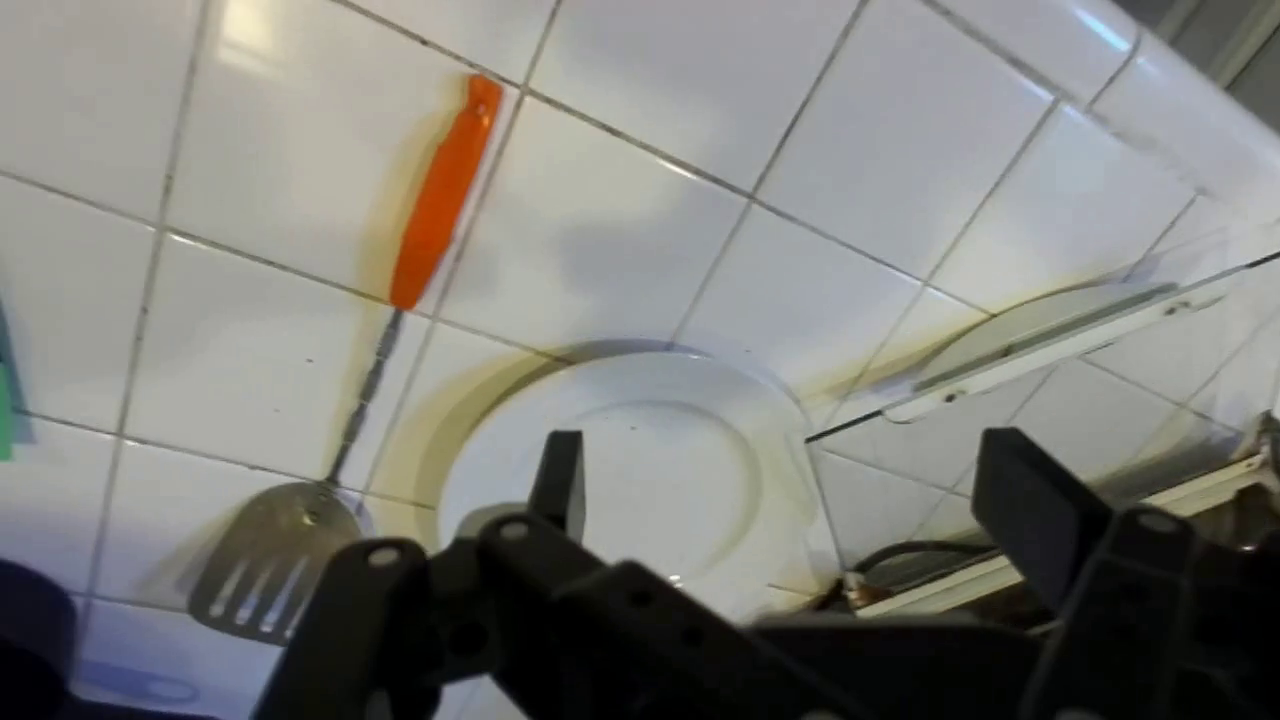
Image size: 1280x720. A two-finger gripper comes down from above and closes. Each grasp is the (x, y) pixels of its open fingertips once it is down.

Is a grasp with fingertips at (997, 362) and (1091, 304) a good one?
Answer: No

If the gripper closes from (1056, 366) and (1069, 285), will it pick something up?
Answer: Yes

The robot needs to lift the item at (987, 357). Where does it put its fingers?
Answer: [[1013, 295], [1062, 369]]

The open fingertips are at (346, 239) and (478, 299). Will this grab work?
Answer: Yes

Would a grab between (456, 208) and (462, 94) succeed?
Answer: No

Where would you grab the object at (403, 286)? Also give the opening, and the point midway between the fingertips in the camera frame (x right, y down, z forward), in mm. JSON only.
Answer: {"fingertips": [[394, 177], [491, 217]], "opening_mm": 42, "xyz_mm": [-85, -70, 309]}

